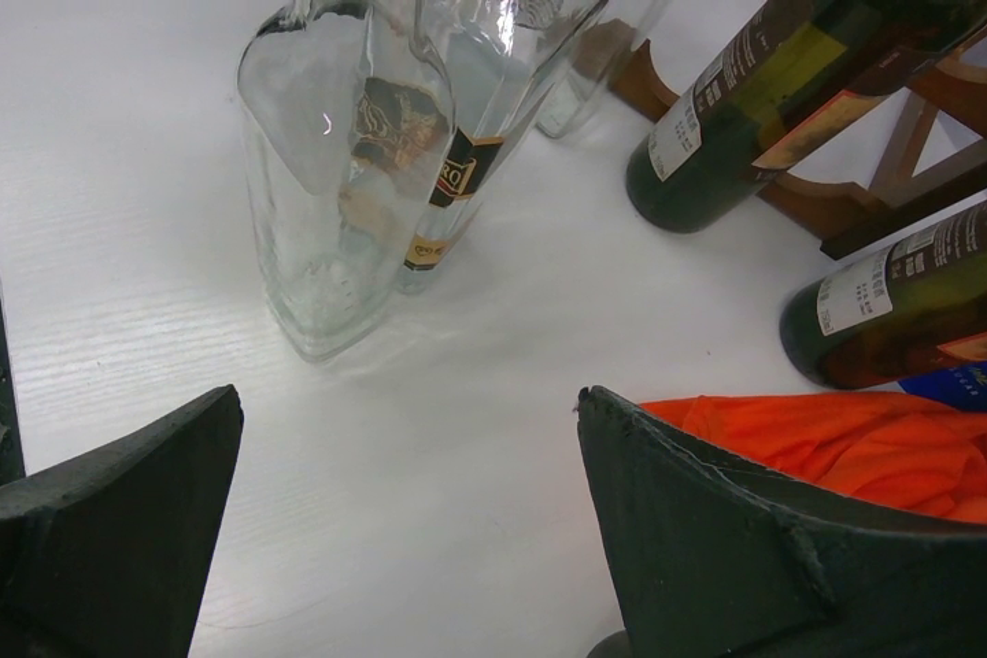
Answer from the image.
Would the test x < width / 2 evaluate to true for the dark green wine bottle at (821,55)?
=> No
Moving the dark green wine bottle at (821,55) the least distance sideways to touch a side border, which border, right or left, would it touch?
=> Right
